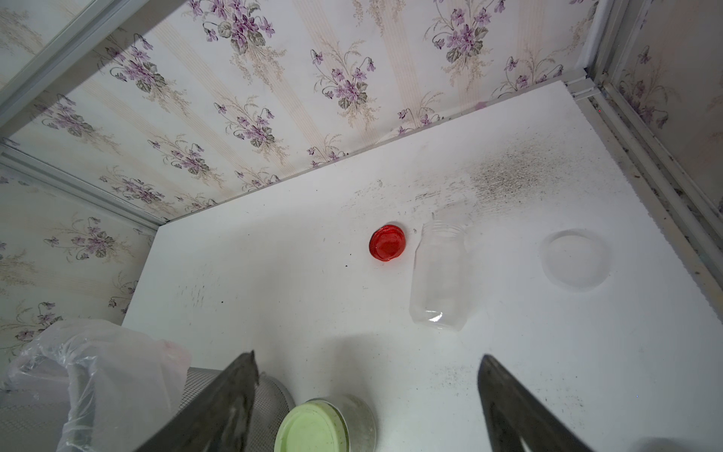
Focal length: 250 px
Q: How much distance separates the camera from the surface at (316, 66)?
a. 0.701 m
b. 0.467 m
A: b.
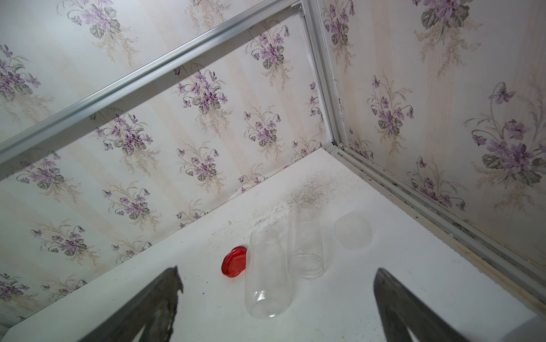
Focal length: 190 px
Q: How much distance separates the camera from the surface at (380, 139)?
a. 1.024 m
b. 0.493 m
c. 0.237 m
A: b.
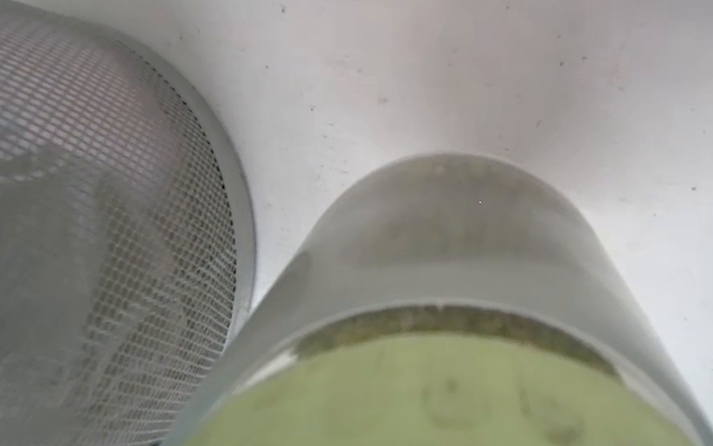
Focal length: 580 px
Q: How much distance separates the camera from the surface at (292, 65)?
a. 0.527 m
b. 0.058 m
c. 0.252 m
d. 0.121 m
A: c.
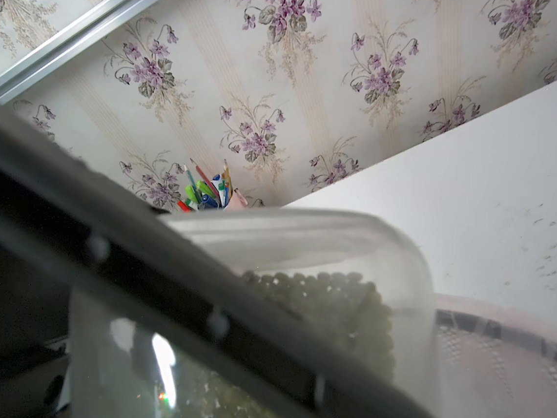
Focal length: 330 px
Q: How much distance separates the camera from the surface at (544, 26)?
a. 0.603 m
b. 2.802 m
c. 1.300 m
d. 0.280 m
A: a.
